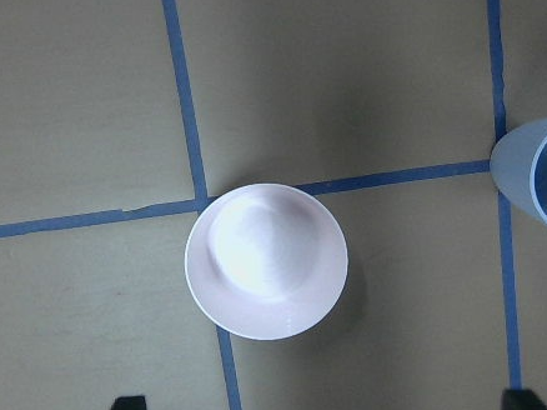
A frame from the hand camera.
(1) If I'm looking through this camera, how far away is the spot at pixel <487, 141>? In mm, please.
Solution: Its depth is about 454 millimeters.
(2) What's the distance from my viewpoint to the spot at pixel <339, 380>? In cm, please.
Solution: Estimated at 49.3 centimeters.
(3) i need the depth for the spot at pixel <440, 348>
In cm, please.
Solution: It's 48.8 centimeters away.
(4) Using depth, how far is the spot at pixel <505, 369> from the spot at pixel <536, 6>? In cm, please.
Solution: roughly 29.5 centimeters
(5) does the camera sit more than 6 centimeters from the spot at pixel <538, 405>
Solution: yes
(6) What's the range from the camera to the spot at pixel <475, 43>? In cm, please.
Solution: Somewhere near 43.9 centimeters.
